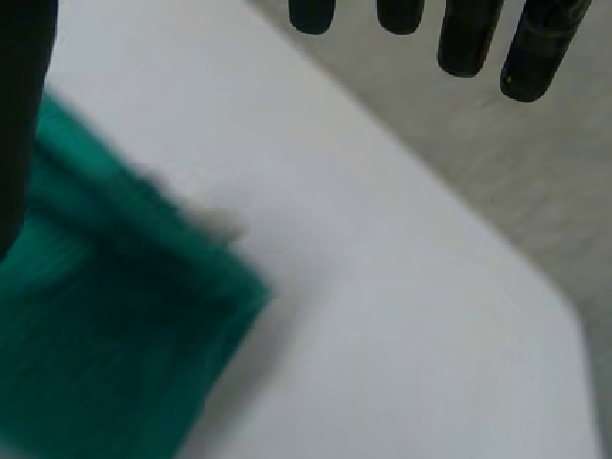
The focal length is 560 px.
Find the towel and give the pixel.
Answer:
(82,359)

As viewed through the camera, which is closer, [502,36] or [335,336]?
[335,336]

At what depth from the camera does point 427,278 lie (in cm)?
46.8

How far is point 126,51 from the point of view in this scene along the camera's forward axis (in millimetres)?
411

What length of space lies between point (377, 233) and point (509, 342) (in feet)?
0.508

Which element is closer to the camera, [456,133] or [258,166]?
[258,166]

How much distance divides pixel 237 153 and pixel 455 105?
284 millimetres

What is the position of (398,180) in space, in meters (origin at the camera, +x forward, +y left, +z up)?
(0.558, -0.092, 0.049)

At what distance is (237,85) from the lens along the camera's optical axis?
0.484 m

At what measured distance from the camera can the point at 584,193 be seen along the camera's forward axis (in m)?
0.588

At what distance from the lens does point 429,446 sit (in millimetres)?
354

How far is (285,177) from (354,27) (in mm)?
248

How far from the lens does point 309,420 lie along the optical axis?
0.309 meters

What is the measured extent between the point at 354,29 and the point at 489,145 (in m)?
0.190

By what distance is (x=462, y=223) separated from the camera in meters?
0.586

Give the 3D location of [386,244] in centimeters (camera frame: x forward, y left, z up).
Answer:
(46.3, -6.6, -1.2)

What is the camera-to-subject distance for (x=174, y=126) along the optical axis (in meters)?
0.393
